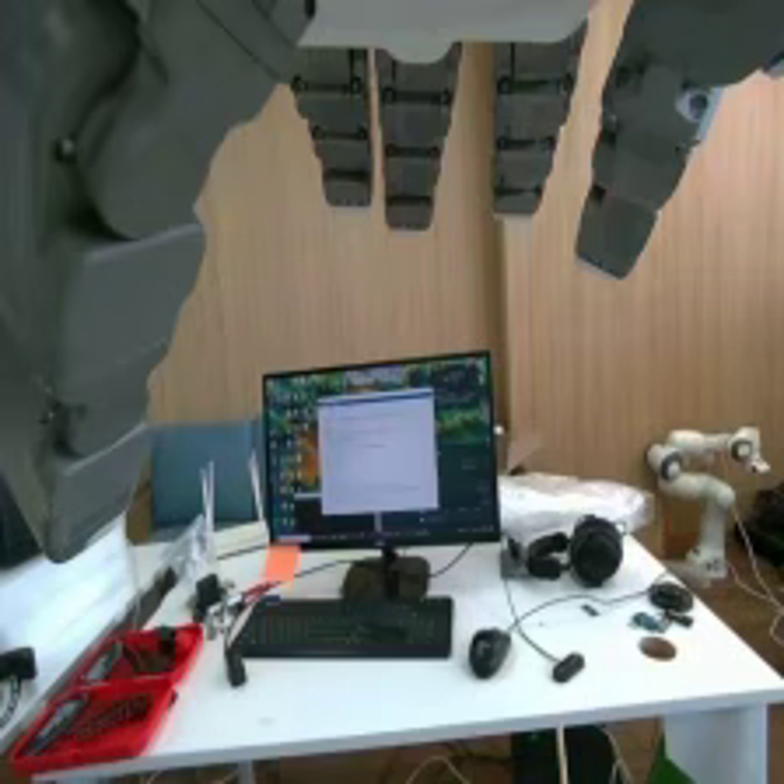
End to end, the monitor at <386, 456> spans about 53 centimetres.
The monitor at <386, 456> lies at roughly 111 centimetres from the camera.
